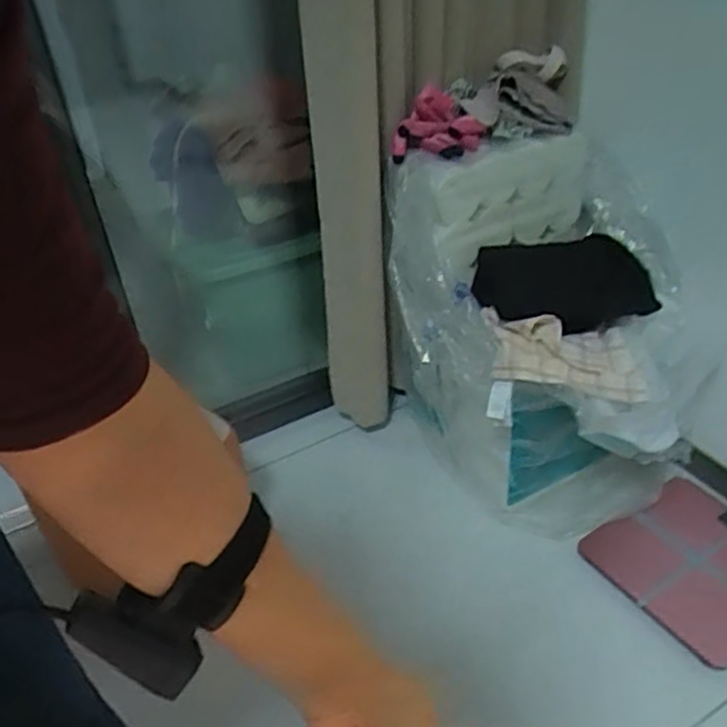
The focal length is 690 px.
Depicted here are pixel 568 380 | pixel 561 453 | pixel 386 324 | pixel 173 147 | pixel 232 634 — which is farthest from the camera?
pixel 173 147

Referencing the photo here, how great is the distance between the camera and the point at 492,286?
1205 mm

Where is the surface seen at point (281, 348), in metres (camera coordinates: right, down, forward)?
(-0.183, -0.033, 1.539)

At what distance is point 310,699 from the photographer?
38.9 centimetres

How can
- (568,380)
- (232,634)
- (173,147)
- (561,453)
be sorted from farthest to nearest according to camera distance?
1. (173,147)
2. (561,453)
3. (568,380)
4. (232,634)

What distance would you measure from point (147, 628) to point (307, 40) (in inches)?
36.66

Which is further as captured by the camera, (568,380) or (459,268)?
(459,268)

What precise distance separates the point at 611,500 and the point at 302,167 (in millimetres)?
806

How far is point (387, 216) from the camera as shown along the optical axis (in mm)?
1154

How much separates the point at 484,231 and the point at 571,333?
22.3 centimetres

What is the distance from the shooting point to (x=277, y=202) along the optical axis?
135.4 centimetres

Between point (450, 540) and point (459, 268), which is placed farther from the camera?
point (450, 540)

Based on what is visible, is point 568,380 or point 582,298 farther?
point 582,298

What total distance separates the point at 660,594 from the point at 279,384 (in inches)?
34.59

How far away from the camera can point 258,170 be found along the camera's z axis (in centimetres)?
135.8

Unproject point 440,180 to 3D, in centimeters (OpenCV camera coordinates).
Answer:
(12.1, -28.7, 108.2)

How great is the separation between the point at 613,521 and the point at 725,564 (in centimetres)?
18.4

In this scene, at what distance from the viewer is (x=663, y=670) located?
1.041m

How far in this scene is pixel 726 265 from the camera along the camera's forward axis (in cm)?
113.1

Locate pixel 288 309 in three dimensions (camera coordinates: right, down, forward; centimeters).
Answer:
(-16.0, -11.5, 147.8)

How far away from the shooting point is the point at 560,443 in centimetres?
112.1

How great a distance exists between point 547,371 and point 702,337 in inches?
11.19

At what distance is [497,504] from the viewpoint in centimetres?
124.0
